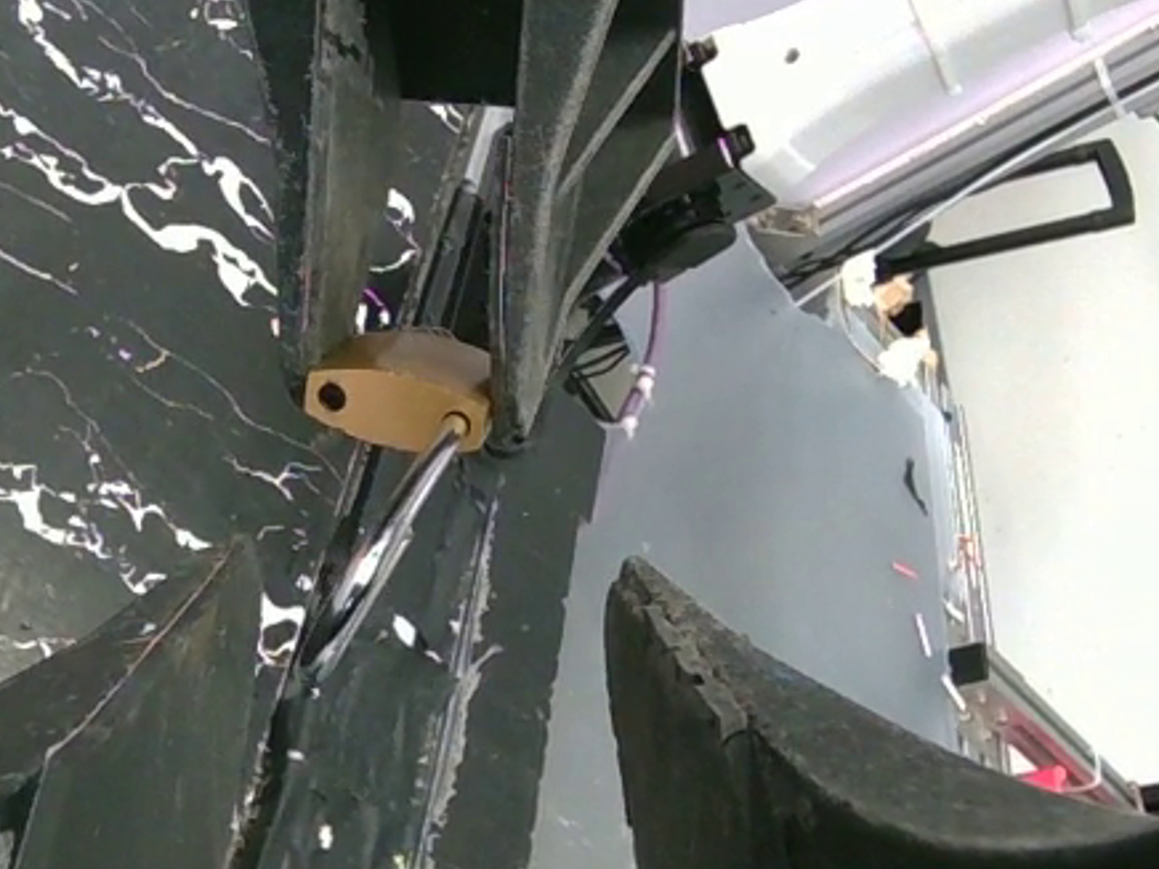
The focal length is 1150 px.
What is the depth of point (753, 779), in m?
0.077
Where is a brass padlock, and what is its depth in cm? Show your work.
Position in the image: (400, 381)
Endpoints: (307, 391), (487, 391)
Apparent span = 487 - 307 = 180 px
True span ~ 3.0 cm
Distance from the camera = focal length * true span / apparent span = 1150 * 3.0 / 180 = 19.2 cm
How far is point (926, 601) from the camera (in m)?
0.833
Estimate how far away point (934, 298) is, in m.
3.317
